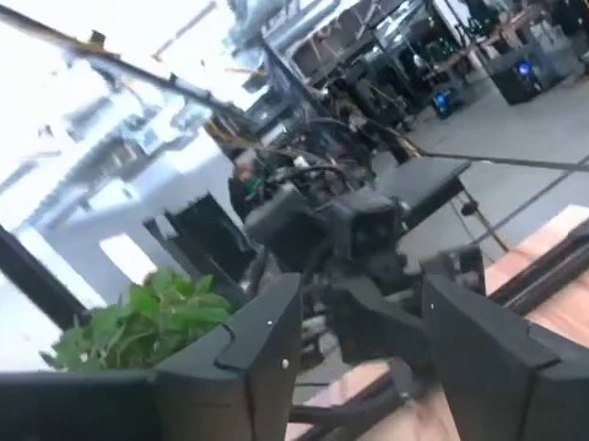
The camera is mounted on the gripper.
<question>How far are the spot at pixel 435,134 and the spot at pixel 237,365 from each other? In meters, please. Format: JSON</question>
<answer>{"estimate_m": 5.6}</answer>
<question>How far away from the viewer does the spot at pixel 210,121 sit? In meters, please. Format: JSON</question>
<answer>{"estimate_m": 4.5}</answer>
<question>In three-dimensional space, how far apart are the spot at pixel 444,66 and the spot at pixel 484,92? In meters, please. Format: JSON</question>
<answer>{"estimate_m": 0.7}</answer>
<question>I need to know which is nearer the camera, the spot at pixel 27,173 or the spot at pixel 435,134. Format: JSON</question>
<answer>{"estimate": "spot at pixel 27,173"}</answer>
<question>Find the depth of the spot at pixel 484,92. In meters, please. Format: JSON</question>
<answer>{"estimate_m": 5.1}</answer>
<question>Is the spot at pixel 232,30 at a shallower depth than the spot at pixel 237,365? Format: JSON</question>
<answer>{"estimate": false}</answer>
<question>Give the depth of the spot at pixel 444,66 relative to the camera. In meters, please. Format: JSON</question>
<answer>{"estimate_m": 4.9}</answer>
